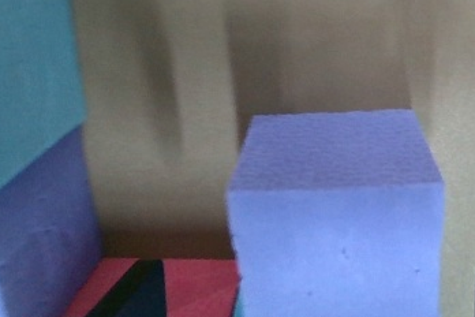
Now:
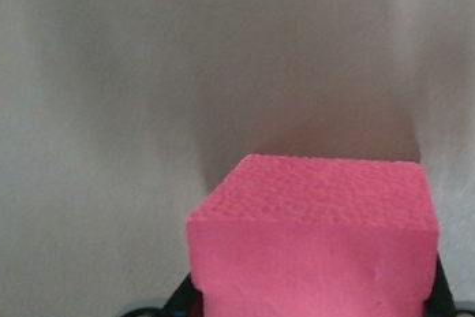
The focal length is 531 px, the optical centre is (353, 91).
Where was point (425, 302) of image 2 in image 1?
on the gripper
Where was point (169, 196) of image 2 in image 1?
out of view
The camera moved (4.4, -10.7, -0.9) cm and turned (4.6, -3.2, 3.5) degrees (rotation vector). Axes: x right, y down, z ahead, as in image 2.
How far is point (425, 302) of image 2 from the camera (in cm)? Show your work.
In image 1: it moves with the camera, so can't triangulate
Depth by eye ≈ 12.7 cm
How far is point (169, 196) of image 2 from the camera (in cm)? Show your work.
In image 1: out of view, so can't triangulate
Depth by eye ≈ 18.3 cm
